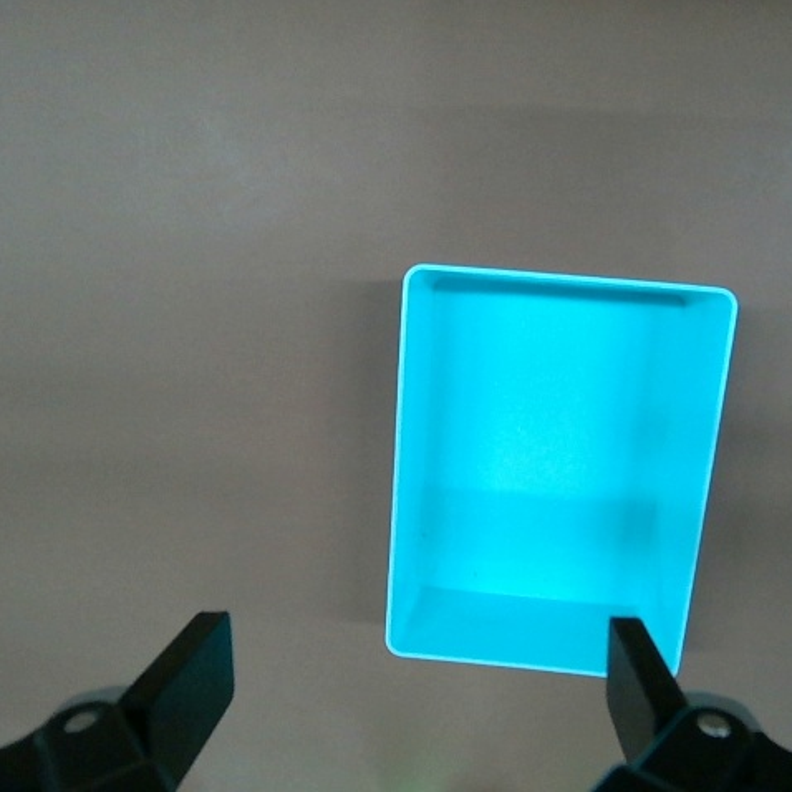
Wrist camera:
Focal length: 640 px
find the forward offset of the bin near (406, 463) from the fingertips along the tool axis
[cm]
34.4 cm ahead.
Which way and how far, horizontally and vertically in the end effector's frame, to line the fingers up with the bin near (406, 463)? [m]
The alignment correction needed for the bin near (406, 463) in the end effector's frame is 0.034 m to the left and 0.033 m down.
